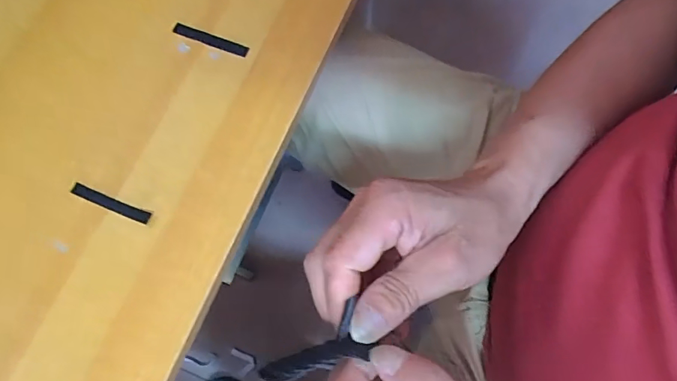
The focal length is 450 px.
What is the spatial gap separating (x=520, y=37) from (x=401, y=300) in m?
1.23

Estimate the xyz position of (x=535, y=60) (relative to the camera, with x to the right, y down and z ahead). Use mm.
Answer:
(567, -373, 1312)

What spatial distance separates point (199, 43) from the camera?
0.38m

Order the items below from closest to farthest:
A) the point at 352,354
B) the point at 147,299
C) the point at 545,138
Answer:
the point at 352,354
the point at 545,138
the point at 147,299

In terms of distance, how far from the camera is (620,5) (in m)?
0.34

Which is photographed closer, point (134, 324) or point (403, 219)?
point (403, 219)

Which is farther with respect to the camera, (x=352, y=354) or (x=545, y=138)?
(x=545, y=138)

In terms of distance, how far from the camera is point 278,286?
0.80 m

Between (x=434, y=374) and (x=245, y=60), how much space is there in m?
0.28

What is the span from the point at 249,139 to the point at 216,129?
0.03 metres

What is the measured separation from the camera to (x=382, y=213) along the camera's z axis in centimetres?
22.7

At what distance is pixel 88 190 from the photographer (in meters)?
0.34

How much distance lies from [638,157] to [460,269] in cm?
11.2

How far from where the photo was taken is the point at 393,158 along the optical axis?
427 mm

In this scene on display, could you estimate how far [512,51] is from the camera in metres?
1.29

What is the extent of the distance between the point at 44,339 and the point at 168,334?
83mm

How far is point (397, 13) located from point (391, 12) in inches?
0.65

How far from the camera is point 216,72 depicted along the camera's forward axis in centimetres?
36.8

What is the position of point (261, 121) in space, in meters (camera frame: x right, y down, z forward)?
(-0.059, -0.054, 0.349)

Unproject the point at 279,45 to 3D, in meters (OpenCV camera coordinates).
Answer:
(-0.048, -0.118, 0.370)

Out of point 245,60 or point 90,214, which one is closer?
point 90,214

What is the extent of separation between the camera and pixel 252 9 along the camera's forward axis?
375 millimetres

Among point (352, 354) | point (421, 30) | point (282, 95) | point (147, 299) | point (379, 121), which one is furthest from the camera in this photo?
point (421, 30)
